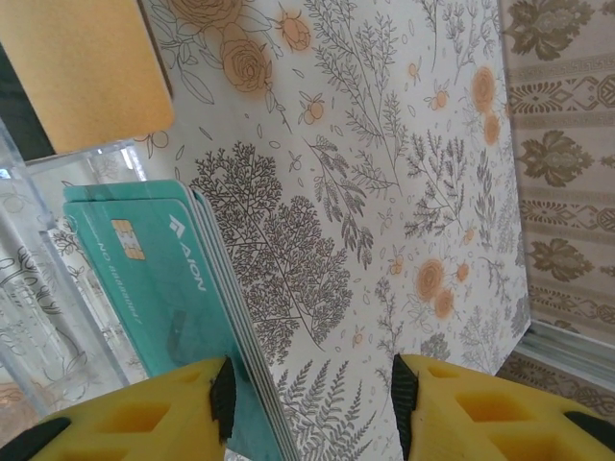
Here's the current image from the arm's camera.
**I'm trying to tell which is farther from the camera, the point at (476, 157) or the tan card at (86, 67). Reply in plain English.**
It would be the point at (476, 157).

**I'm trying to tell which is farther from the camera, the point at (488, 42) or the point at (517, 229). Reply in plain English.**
It would be the point at (517, 229).

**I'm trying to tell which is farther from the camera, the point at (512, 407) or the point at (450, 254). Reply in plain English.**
It would be the point at (450, 254).

